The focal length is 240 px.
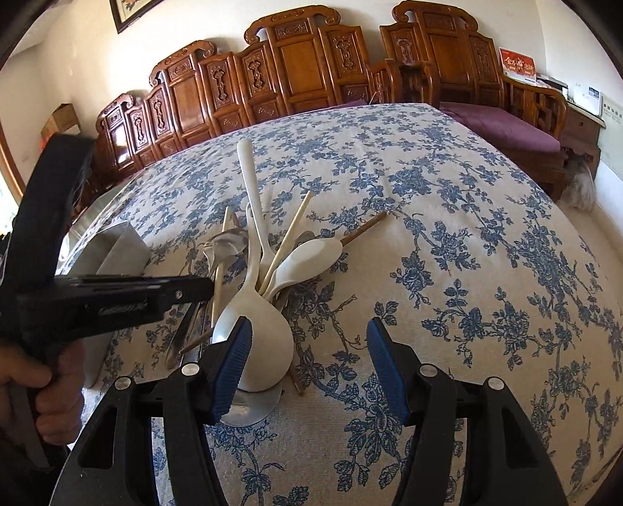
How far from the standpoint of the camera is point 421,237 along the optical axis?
7.60 inches

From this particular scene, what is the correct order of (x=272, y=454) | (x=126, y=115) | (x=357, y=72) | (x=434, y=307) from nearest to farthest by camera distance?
1. (x=272, y=454)
2. (x=434, y=307)
3. (x=357, y=72)
4. (x=126, y=115)

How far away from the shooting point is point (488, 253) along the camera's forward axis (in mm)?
163

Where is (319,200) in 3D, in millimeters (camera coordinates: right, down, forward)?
(9, -58, 264)

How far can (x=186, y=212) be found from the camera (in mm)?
327

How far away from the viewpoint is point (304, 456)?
97 millimetres

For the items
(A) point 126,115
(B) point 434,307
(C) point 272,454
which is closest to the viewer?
(C) point 272,454

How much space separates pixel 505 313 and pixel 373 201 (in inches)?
6.55

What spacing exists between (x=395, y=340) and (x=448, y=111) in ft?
3.112

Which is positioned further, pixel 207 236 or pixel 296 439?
pixel 207 236

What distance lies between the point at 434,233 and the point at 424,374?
150 millimetres

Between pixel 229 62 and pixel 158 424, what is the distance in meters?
1.524

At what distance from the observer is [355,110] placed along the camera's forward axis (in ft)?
1.804

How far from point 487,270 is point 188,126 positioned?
5.236ft

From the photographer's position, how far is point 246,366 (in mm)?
125

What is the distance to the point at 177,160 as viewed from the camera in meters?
0.616

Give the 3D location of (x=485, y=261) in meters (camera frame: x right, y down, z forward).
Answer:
(0.140, 0.006, 0.159)

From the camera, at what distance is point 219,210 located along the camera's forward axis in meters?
0.298

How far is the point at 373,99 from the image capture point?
93.6 cm

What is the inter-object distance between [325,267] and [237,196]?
0.666 ft

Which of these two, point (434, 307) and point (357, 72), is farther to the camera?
point (357, 72)

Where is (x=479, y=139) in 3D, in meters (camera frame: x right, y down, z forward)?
(0.302, -0.209, 0.326)

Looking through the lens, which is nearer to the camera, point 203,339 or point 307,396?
point 307,396
